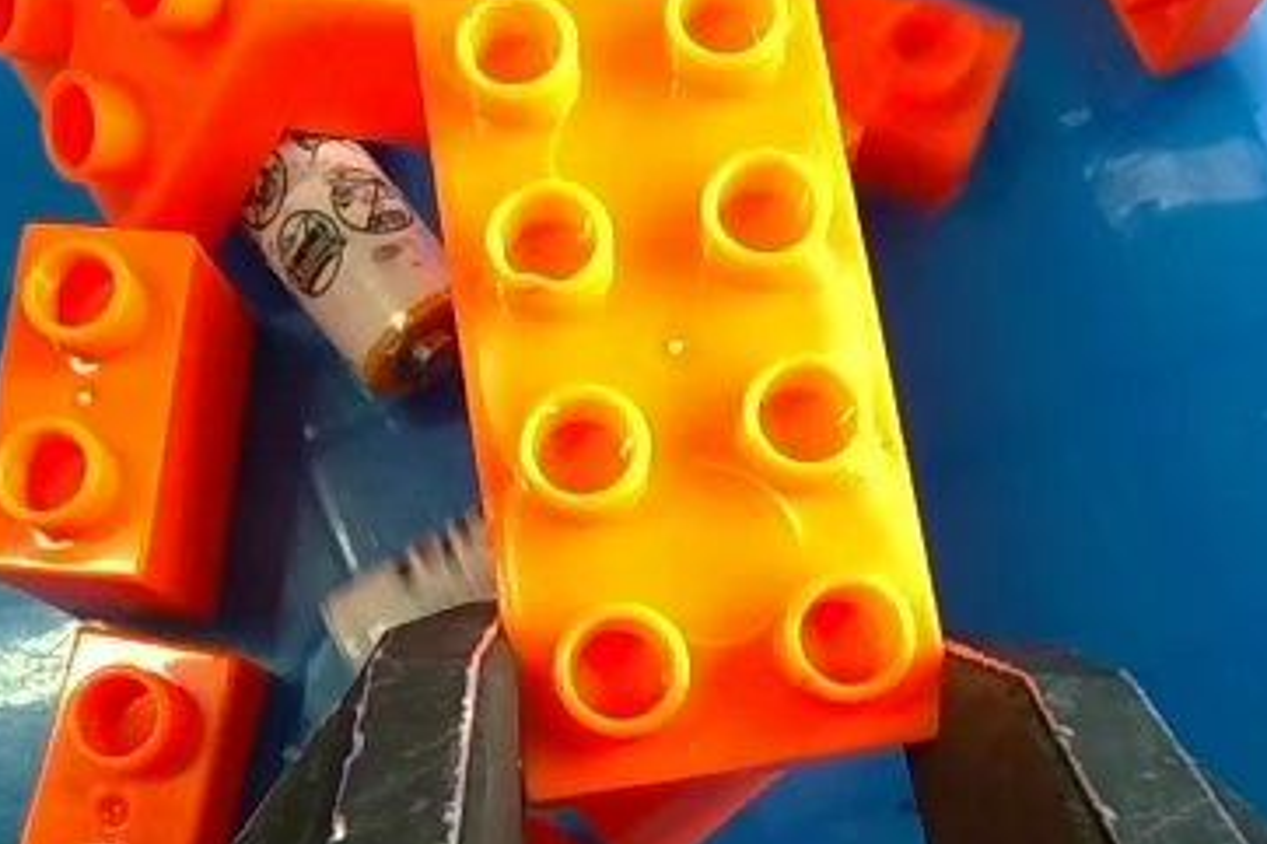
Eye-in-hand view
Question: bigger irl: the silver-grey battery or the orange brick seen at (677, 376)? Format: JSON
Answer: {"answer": "orange brick"}

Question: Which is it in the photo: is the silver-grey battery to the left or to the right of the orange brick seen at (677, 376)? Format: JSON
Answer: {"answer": "left"}

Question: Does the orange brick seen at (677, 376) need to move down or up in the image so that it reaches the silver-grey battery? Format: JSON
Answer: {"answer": "up"}

